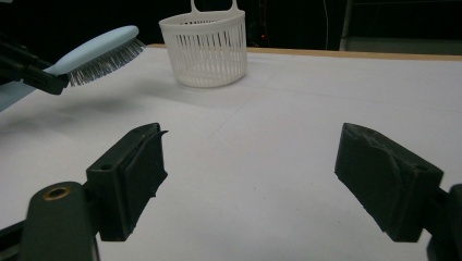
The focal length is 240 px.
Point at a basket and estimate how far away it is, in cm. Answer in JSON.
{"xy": [203, 35], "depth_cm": 31.1}
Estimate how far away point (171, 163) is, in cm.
22.7
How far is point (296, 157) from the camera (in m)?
0.213
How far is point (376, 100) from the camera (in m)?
0.277
